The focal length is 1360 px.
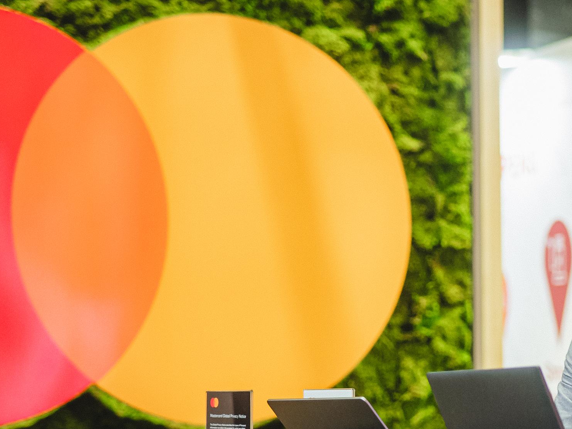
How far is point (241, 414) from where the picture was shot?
8.63 feet

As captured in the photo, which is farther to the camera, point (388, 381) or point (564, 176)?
point (564, 176)

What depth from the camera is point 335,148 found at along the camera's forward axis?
3753 millimetres

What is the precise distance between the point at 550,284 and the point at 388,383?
2747mm

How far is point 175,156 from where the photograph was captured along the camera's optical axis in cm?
365

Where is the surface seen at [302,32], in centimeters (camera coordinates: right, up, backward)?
(5, 50, -378)

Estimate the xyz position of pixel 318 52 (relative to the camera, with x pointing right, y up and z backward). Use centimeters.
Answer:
(9, 45, -378)

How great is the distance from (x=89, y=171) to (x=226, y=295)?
0.48 meters

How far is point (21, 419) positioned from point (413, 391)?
3.43 ft

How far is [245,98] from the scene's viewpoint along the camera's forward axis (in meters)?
3.72

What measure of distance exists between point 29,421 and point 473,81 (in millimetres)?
1534

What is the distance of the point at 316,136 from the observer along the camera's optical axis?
3746 millimetres

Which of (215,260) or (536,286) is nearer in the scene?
(215,260)

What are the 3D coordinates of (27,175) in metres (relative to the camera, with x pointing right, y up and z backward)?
(-0.66, 0.10, -3.56)

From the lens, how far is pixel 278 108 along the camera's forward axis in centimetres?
373

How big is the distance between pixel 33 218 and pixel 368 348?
950 mm

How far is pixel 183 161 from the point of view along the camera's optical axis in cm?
365

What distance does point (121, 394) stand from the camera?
3.55 metres

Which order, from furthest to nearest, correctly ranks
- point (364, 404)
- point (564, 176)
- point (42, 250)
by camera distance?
point (564, 176) → point (42, 250) → point (364, 404)

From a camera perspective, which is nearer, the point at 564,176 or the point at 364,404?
the point at 364,404

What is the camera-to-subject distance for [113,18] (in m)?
3.66

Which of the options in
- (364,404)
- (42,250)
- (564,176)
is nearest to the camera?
(364,404)

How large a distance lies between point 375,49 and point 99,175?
0.85 meters
